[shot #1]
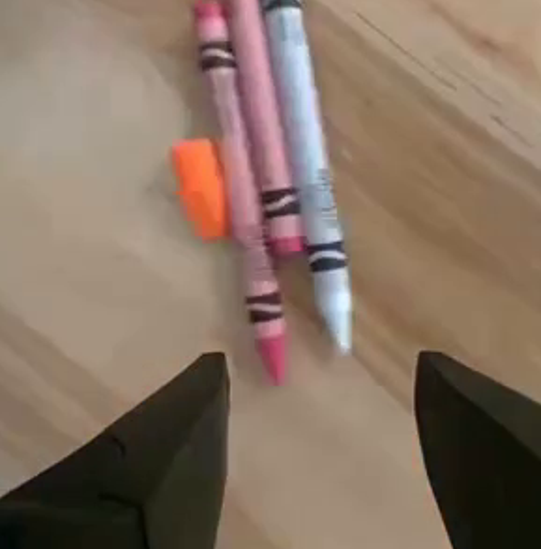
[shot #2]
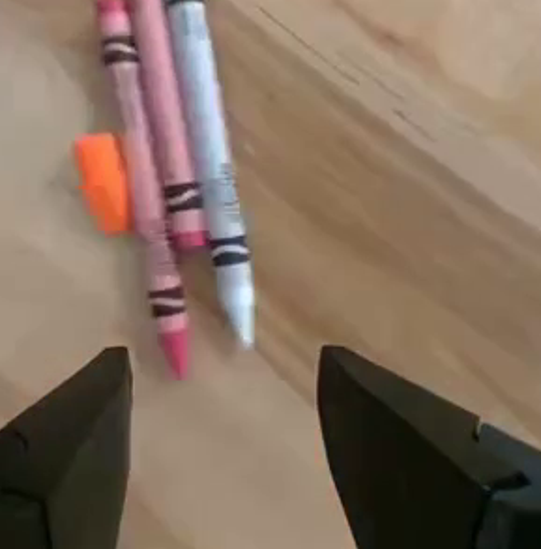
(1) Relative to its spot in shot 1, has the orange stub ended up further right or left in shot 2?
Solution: Left.
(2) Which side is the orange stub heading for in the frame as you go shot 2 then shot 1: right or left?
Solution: Right.
